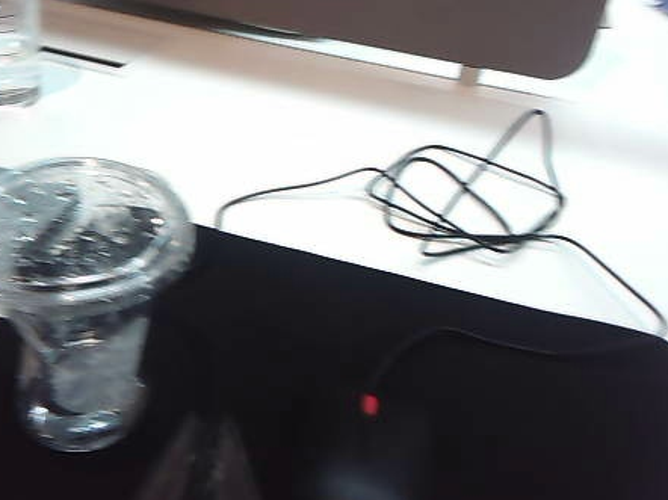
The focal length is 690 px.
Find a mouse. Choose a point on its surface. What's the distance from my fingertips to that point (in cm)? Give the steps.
Where the fingertips would meet: pixel (211, 446), depth ≈ 9.6 cm
Mouse: pixel (363, 449), depth ≈ 28.2 cm
Forward = object depth - fingertip depth = 28.2 - 9.6 = 18.6 cm
Right of the fingertips ≈ 4.5 cm
Down from the fingertips ≈ 7.4 cm
Total distance = √(forward² + right² + down²) = √(18.6² + 4.5² + 7.4²) = 20.5 cm
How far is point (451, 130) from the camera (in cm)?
60.5
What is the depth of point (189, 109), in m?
0.601
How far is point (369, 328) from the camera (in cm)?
38.0
